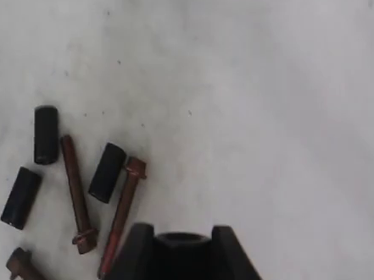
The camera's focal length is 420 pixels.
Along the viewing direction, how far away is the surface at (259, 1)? 329 mm
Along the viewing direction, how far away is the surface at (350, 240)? 297 mm
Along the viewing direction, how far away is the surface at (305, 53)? 324 mm
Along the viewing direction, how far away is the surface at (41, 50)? 304 mm
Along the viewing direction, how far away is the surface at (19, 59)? 301 mm
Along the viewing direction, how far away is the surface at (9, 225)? 278 mm
